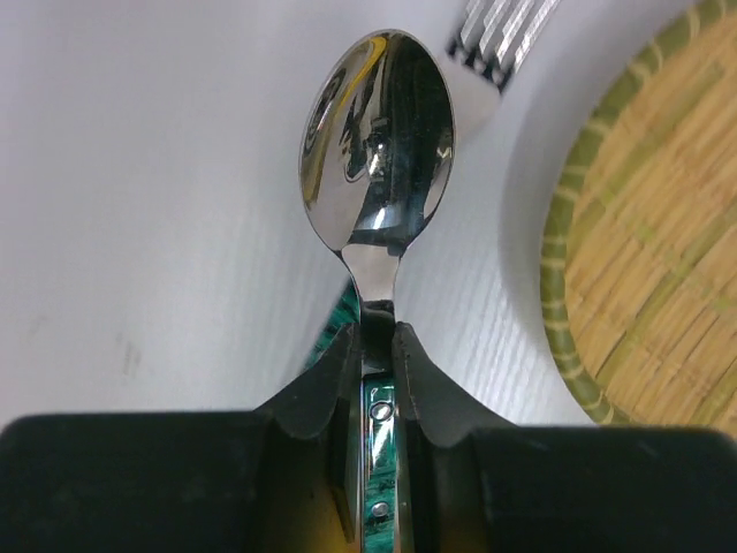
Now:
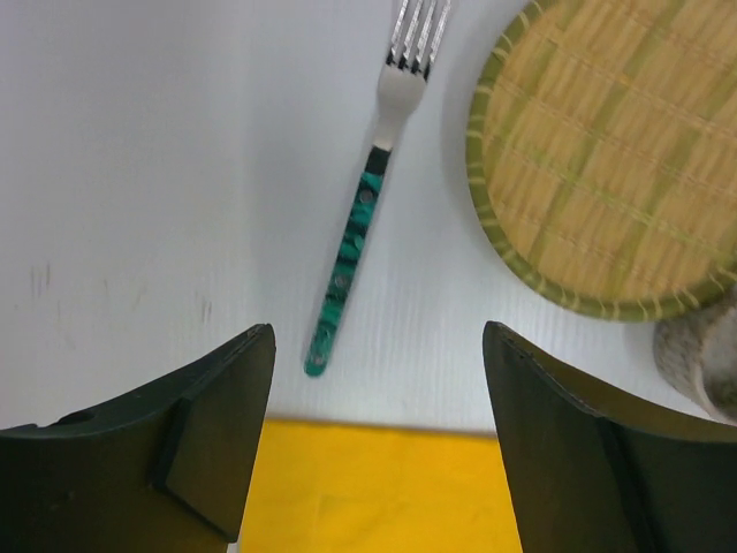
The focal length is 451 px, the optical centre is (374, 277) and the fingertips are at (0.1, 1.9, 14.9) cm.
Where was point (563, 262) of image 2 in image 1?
[641, 384]
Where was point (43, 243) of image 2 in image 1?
out of view
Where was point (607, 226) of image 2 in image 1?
[710, 344]
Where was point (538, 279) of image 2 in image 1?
[605, 409]
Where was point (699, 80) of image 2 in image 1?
out of view
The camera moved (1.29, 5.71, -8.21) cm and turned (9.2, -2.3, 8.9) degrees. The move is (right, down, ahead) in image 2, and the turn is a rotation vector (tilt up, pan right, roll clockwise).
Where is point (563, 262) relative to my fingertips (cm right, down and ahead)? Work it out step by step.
In image 1: (641, 384)
Lens distortion: small
Without the rotation = (641, 384) rotated by (-9.2, 2.3, -8.9) degrees = (700, 420)
Parallax in y = 420 - 262 = 158 px
Pixels from centre = 420 - 277 = 143 px
Depth = (focal length × move down - pixels from centre × move ahead) / parallax = (451 × 5.71 - 143 × (-8.21)) / 158 = (2575.21 - (-1174.03)) / 158 = 3749.24 / 158 = 23.7 cm
Right of the camera = (x - centre x) × depth / focal length = (563 - 374) × 23.7 / 451 = 9.9 cm
Down from the camera = (y - centre y) × depth / focal length = (262 - 277) × 23.7 / 451 = -0.8 cm
Offset = (right, down, depth) - fingertips = (9.9, -0.8, 23.7) - (0.1, 1.9, 14.9) = (9.8, -2.7, 8.8) cm
If I closed now, would that point be between the fingertips? no
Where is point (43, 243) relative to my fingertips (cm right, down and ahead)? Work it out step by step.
In image 1: out of view, so can't triangulate
Estimated depth ≈ 24.4 cm
Right of the camera ≈ -18.2 cm
Down from the camera ≈ -1.8 cm
Offset = (right, down, depth) - fingertips = (-18.2, -1.8, 24.4) - (0.1, 1.9, 14.9) = (-18.3, -3.7, 9.5) cm
If I closed now, would that point be between the fingertips? no
